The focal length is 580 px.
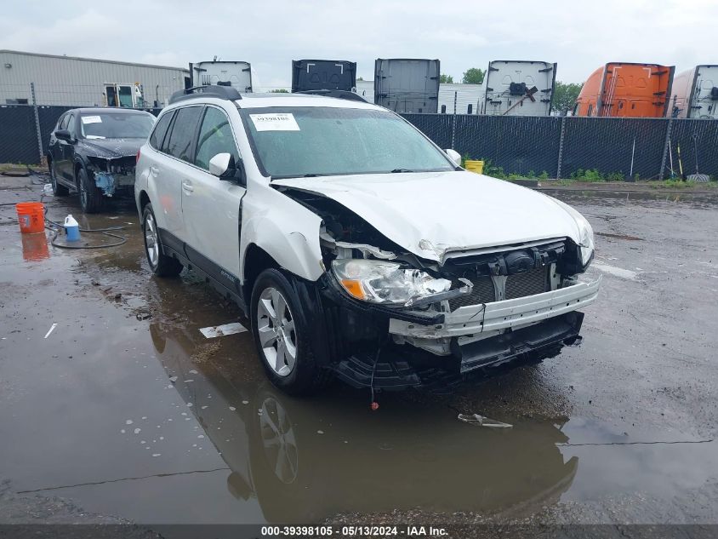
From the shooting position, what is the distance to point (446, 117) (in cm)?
1630

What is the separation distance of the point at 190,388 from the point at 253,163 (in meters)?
1.58

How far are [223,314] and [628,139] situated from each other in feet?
47.7

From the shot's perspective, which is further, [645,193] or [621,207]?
[645,193]

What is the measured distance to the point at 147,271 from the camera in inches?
263

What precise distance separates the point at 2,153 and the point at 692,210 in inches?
724

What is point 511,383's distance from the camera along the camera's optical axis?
402cm

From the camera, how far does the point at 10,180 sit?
1484 centimetres

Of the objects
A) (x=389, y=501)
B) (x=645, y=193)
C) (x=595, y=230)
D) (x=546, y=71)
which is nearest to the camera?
(x=389, y=501)

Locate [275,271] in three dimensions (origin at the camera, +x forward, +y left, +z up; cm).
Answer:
(356, 52, -1)

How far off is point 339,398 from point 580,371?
1.80 m

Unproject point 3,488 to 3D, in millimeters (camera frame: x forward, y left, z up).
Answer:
(2809, 1725, -1062)

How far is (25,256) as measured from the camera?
282 inches

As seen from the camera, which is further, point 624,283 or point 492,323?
point 624,283

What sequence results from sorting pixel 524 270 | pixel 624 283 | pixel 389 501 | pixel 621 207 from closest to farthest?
pixel 389 501, pixel 524 270, pixel 624 283, pixel 621 207

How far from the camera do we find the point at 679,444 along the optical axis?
3.27 m

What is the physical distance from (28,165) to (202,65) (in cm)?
608

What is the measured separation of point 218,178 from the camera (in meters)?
4.37

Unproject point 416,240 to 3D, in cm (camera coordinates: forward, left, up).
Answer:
(306, -30, 15)

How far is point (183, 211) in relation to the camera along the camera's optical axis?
5.07 metres

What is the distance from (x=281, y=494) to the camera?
2.82m

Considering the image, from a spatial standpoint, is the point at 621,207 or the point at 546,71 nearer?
the point at 621,207

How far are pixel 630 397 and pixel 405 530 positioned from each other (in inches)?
80.3
